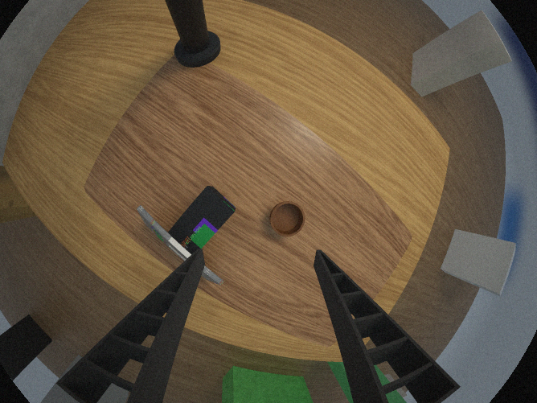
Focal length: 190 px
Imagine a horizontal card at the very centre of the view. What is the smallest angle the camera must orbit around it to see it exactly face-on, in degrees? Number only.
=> 10
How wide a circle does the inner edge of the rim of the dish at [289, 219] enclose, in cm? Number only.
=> 5
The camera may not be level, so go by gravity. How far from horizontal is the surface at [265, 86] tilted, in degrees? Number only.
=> 0
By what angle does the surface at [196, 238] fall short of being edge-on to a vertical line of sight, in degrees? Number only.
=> 90
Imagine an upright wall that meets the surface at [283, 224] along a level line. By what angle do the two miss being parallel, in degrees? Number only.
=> 90
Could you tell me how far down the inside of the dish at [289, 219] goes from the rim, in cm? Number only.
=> 2
